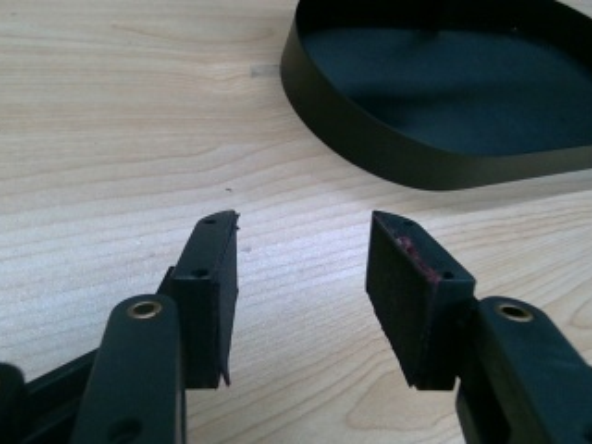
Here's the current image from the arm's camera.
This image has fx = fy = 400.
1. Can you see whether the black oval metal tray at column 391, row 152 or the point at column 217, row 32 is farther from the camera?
the point at column 217, row 32
